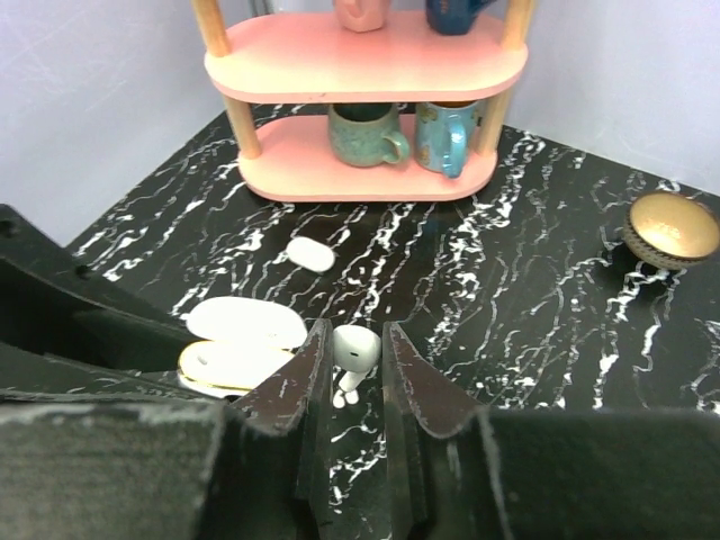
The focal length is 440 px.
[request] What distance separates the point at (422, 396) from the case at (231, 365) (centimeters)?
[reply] Roughly 12.5 cm.
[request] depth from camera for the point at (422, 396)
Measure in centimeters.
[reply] It's roughly 8.4 cm from the lens.
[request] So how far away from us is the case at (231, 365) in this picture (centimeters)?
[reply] Maybe 18.8 cm.
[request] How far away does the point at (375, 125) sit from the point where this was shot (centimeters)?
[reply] Approximately 58.9 cm.
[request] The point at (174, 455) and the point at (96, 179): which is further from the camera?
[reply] It's the point at (96, 179).
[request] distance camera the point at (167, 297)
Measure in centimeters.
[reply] It's roughly 58.3 cm from the lens.
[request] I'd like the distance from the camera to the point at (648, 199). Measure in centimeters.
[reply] About 57.7 cm from the camera.
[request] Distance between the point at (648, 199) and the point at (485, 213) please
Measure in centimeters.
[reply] Estimated: 21.0 cm.
